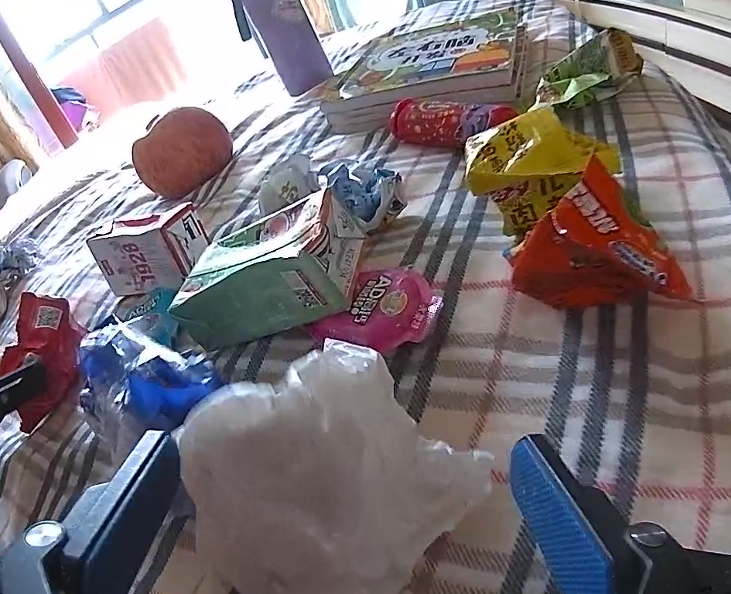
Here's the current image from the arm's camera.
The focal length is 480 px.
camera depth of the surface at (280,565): 11.8 cm
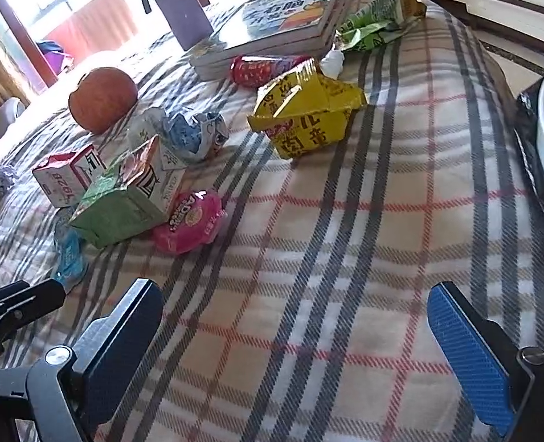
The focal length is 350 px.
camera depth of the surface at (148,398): 15.2 cm
